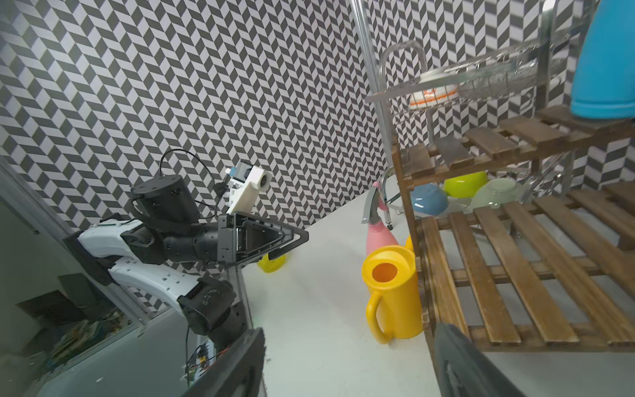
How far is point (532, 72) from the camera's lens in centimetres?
30.2

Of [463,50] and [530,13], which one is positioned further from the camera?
[463,50]

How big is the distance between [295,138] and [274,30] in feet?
0.954

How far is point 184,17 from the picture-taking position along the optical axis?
0.552 m

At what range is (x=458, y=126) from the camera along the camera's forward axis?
63.4 cm

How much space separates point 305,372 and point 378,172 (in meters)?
0.789

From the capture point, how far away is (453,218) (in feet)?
1.148

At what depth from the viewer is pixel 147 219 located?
339 mm

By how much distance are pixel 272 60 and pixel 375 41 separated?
0.361 metres

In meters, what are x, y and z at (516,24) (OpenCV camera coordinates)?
(0.371, -0.344, 0.446)

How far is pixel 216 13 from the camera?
579 millimetres

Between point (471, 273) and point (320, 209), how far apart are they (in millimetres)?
668

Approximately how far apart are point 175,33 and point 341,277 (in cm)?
69.6

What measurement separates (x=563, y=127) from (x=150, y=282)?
66.8 cm

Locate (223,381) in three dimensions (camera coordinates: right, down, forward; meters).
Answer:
(-0.036, 0.054, 0.074)

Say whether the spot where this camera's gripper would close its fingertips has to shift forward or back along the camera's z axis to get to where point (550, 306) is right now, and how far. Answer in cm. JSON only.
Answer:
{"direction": "forward", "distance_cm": 10.4}

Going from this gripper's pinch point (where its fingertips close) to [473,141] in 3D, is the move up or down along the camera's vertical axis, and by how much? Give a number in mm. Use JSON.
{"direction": "up", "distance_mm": 125}

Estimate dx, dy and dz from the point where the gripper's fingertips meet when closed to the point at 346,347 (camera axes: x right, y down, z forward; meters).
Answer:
(0.025, 0.179, 0.293)

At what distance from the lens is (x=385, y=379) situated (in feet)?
1.080

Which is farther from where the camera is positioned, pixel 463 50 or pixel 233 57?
pixel 233 57

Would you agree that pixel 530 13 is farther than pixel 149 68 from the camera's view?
No

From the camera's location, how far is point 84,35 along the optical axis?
1.589 ft

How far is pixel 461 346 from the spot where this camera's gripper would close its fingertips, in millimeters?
49

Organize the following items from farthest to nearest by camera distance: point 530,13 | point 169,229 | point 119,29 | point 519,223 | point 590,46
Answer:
1. point 119,29
2. point 530,13
3. point 169,229
4. point 519,223
5. point 590,46

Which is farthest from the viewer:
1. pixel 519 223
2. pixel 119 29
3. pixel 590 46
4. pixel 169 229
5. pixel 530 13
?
pixel 119 29

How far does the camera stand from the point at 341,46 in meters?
0.759

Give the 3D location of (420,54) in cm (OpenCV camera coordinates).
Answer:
(23.3, -37.3, 58.1)
